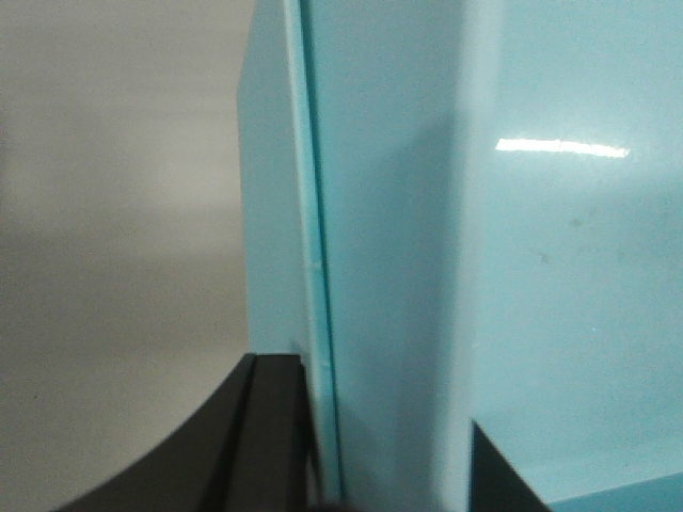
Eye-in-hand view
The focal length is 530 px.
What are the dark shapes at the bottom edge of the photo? They look like parts of the gripper that the camera is mounted with.
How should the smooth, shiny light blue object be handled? Grip it gently but firmly, since its glossy surface could be slippery.
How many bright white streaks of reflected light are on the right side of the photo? There is one bright white streak.
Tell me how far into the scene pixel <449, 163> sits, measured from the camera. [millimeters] approx. 61 mm
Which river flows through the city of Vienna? The Danube
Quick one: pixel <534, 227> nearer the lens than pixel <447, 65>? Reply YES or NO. NO
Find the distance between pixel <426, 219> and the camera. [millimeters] approx. 66 mm
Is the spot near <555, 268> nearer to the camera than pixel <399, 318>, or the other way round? pixel <399, 318>
